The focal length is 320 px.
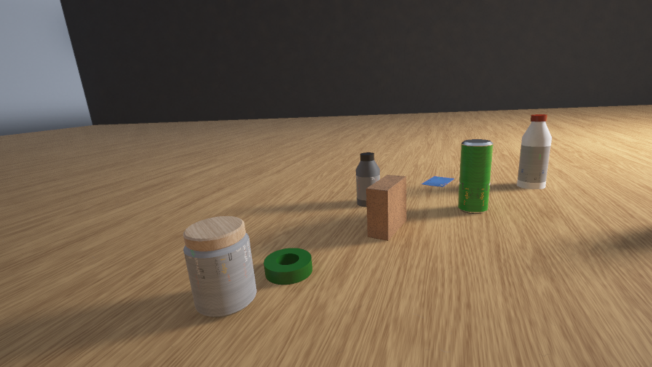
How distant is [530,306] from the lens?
1.138 feet

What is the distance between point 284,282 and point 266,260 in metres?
0.045

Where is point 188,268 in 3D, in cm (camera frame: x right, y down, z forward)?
(-15.2, 9.4, 35.3)

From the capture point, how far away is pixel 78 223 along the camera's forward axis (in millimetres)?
685

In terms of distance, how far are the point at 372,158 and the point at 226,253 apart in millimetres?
394

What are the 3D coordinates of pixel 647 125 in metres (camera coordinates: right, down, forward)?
(1.448, -0.261, 1.441)

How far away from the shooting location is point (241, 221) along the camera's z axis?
375 mm

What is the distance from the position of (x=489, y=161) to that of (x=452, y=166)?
0.394 metres

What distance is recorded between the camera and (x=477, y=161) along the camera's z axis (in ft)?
1.866

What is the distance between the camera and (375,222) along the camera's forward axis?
519mm

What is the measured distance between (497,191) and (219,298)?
24.81 inches

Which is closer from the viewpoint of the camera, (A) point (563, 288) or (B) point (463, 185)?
(A) point (563, 288)

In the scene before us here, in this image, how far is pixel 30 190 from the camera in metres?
1.002

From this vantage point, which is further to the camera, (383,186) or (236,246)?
(383,186)

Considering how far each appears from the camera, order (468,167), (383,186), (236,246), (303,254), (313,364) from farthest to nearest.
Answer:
(468,167), (383,186), (303,254), (236,246), (313,364)

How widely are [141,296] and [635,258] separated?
651mm

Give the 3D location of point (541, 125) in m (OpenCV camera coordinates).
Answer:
(0.461, -0.124, 0.685)

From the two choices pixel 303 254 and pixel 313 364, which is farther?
pixel 303 254

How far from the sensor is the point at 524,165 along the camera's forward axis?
2.343 ft

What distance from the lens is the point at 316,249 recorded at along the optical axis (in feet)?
1.657

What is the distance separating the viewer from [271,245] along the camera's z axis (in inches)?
20.86

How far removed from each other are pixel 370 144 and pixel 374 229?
3.088 feet

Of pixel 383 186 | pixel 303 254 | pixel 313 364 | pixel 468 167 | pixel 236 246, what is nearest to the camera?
pixel 313 364
